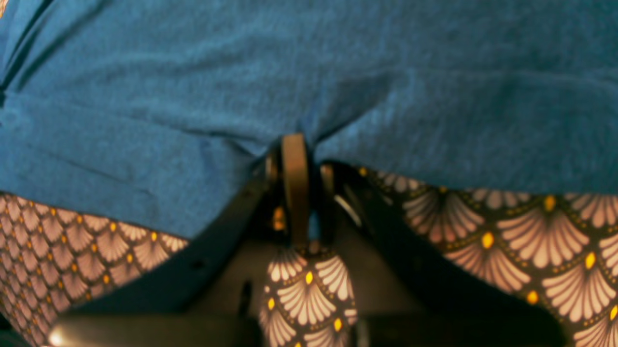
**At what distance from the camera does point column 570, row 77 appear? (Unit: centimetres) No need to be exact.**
10

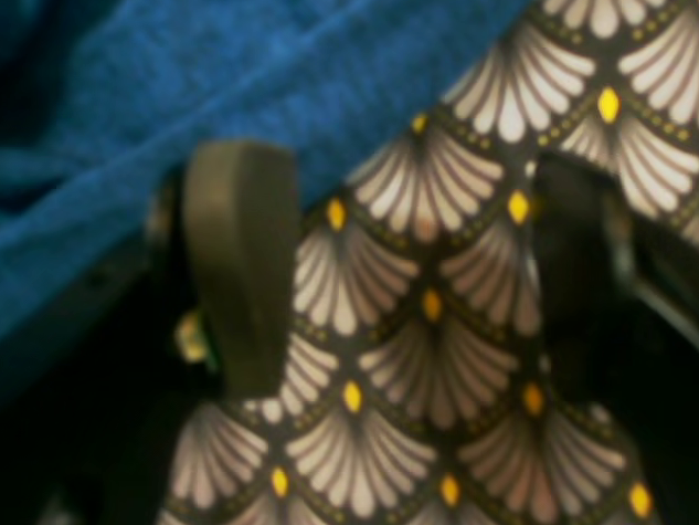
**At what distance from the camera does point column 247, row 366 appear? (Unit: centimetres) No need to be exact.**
10

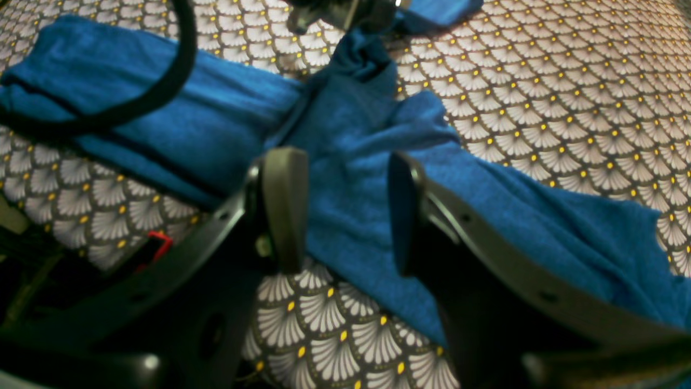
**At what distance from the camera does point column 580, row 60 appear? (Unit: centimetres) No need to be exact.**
32

